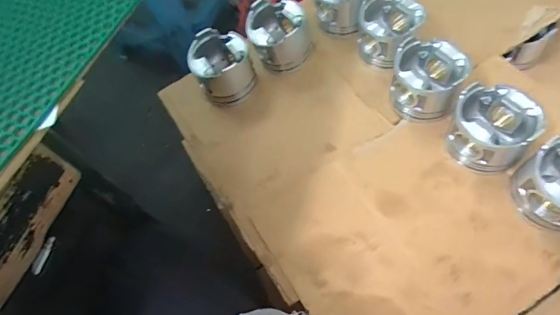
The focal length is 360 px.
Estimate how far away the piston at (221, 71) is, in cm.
68.5
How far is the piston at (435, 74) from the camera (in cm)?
60.1
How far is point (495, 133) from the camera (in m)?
0.50
